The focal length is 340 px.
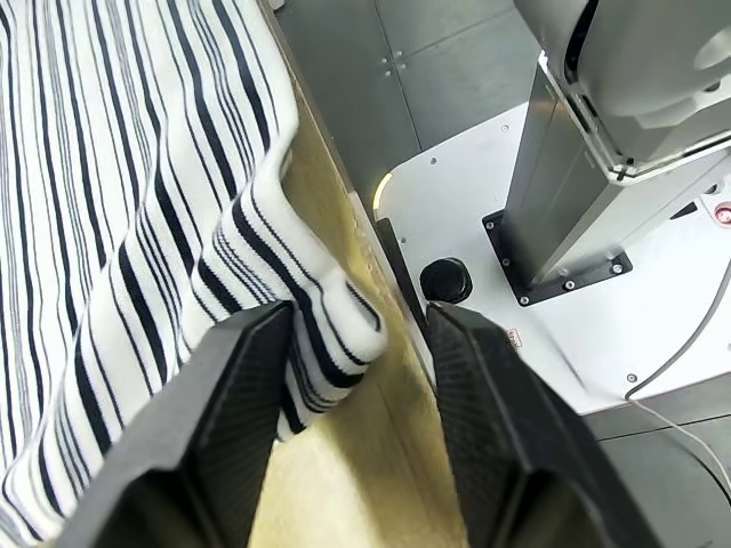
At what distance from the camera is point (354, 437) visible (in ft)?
0.375

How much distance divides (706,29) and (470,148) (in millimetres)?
611

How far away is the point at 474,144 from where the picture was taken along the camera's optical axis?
687 millimetres

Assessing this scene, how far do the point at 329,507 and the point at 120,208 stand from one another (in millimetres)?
142

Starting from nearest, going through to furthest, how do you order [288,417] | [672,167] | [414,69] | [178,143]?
[288,417] < [178,143] < [672,167] < [414,69]

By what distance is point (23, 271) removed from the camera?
163mm

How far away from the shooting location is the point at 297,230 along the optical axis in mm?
100

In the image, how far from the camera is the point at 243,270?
0.104 metres

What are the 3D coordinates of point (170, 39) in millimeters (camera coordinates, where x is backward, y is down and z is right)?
(-149, -110, -85)

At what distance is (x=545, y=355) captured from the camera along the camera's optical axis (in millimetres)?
565

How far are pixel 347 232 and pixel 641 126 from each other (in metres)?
0.174

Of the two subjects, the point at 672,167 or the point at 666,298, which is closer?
the point at 672,167

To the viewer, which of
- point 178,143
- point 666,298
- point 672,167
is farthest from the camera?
point 666,298

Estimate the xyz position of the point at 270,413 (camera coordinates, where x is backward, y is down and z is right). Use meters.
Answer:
(-0.081, 0.028, -0.023)

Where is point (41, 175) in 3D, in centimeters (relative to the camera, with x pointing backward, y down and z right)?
(-17.0, -5.9, -16.2)

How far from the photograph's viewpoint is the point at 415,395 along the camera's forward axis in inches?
4.42

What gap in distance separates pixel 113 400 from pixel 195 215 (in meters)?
0.067

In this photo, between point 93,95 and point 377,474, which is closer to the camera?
point 377,474

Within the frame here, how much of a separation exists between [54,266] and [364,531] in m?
0.172

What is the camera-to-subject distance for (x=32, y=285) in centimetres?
15.9

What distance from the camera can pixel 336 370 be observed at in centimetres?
9.6

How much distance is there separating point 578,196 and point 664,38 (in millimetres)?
163

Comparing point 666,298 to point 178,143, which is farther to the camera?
point 666,298
